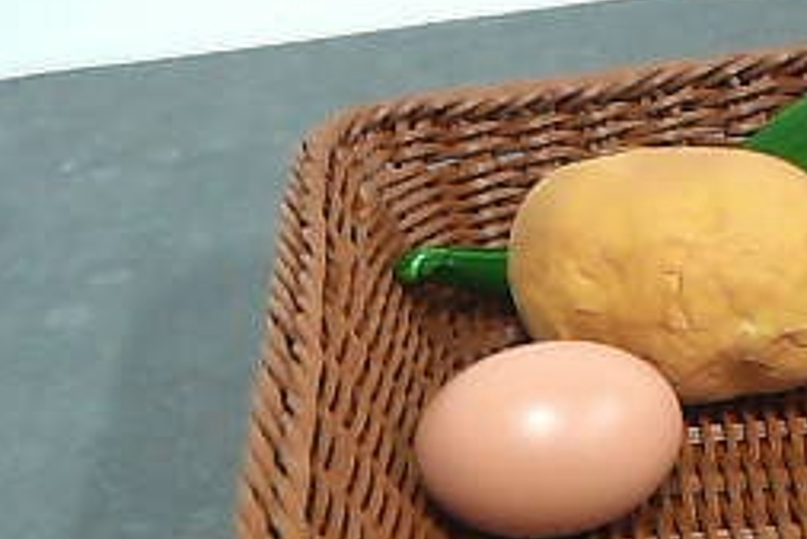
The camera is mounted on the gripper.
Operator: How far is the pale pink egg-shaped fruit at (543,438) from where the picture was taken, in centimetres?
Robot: Approximately 30.7 cm
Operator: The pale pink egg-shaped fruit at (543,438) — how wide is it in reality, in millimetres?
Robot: Approximately 58 mm
